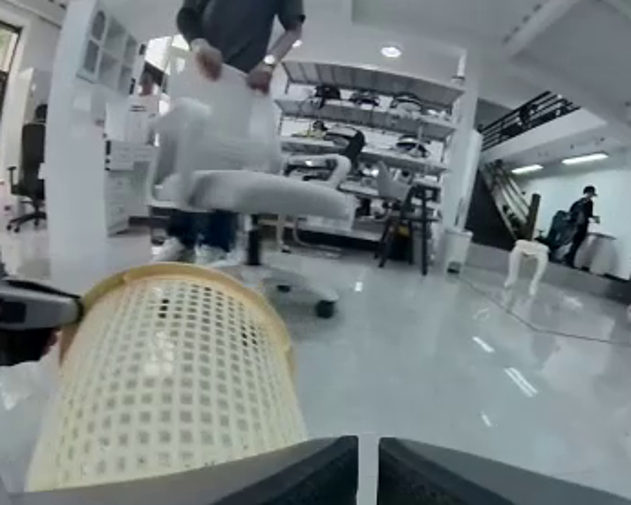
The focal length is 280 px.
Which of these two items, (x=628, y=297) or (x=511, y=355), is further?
(x=628, y=297)

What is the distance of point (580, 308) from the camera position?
62.05 inches

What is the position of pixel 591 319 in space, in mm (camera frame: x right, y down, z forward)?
(1889, 383, 1289)

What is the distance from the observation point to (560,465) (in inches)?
10.64

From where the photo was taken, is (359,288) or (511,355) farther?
(359,288)

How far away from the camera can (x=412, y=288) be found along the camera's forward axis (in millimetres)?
1502

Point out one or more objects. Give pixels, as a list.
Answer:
- wastebasket [167, 377]

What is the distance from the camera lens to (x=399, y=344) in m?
0.746

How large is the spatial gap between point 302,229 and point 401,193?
124.6 centimetres

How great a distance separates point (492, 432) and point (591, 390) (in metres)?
0.489

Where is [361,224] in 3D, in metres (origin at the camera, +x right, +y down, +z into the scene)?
(0.543, -0.351, 3.345)

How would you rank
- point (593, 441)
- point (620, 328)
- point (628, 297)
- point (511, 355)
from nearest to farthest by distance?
point (593, 441) < point (511, 355) < point (620, 328) < point (628, 297)

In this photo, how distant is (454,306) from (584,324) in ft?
3.110

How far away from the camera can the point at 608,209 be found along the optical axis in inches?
132.87

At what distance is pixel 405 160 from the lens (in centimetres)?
263.0

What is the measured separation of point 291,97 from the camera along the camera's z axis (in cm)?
269.4

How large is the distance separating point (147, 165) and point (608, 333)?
403.3 centimetres

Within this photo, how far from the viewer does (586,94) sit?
2532 millimetres
